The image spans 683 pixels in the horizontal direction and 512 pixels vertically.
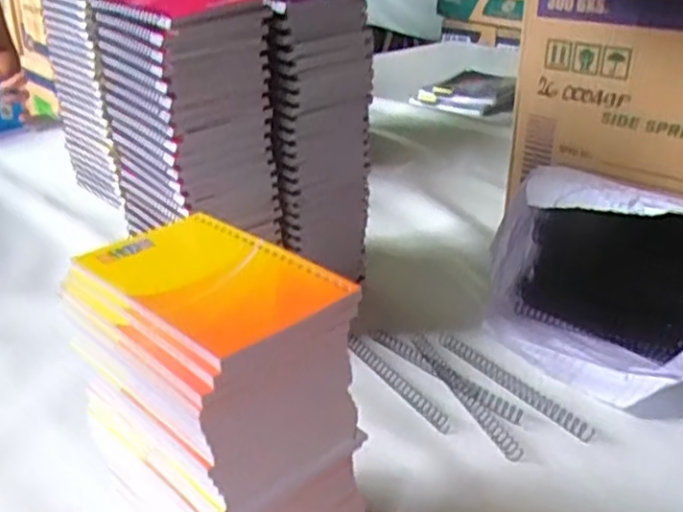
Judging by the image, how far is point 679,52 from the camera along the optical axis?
0.56m

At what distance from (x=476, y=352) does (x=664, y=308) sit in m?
0.15

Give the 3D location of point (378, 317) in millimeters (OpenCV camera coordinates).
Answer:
(36, 61, 700)

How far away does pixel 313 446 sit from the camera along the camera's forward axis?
333 mm

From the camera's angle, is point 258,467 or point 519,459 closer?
point 258,467

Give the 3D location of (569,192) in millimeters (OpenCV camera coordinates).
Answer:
(178, -50, 559)

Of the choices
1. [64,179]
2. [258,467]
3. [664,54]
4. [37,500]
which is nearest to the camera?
[258,467]

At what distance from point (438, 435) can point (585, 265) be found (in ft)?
0.66

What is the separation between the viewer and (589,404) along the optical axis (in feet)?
1.72

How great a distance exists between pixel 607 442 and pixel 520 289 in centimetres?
19.2

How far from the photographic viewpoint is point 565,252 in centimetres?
60.1

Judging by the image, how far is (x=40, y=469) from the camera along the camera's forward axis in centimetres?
47.6

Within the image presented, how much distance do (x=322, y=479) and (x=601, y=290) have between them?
356 mm

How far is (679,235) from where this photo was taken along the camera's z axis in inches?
20.51

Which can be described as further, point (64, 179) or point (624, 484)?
point (64, 179)

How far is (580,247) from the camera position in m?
0.59

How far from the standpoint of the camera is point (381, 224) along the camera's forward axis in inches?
34.94

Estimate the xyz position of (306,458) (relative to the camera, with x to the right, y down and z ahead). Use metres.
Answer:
(-0.016, 0.094, 0.332)

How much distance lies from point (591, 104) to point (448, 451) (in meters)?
0.34

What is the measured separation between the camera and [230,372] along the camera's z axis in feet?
0.92

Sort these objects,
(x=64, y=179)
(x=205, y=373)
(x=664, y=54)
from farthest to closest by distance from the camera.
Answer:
(x=64, y=179) > (x=664, y=54) > (x=205, y=373)

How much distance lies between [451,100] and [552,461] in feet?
2.73

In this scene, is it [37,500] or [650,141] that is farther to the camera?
[650,141]
